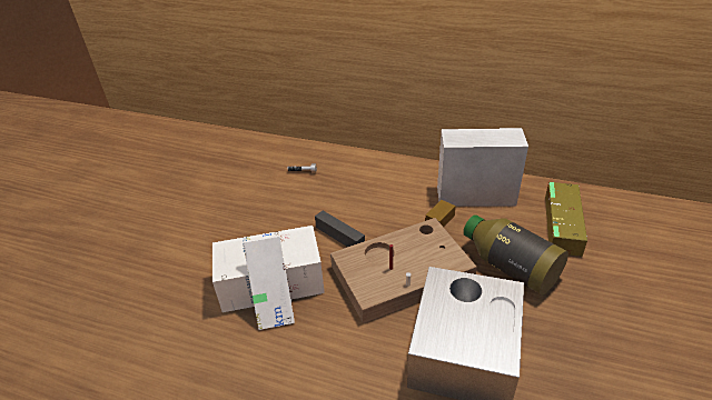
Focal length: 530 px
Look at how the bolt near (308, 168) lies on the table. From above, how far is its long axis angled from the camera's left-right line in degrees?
3
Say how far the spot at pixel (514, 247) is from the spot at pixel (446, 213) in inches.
4.7
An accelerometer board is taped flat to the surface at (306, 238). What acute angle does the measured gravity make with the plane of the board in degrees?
90
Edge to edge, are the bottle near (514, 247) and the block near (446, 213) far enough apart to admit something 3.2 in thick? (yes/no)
No
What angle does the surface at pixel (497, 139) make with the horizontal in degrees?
0
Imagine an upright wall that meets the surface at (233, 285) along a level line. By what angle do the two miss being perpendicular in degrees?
90
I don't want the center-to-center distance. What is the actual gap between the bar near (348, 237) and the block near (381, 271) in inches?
0.3
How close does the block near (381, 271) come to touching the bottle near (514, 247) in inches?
0.6
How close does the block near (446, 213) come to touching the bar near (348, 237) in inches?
3.5
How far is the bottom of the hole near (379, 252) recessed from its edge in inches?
0.3
